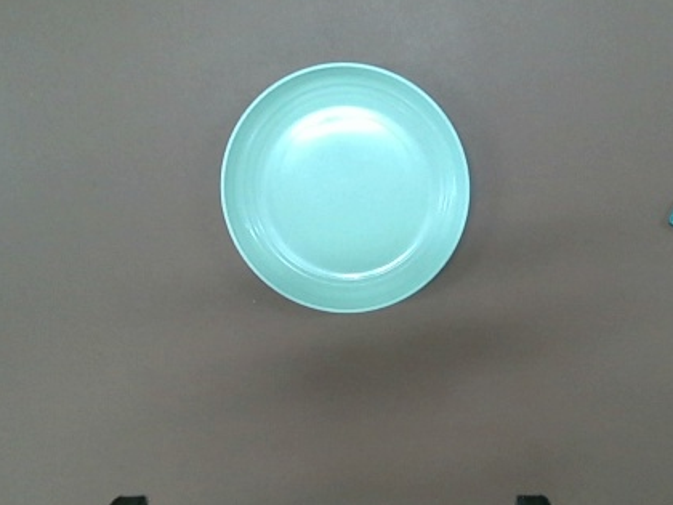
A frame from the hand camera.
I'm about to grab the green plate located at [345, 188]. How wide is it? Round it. 20 cm
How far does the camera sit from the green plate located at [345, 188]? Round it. 51 cm
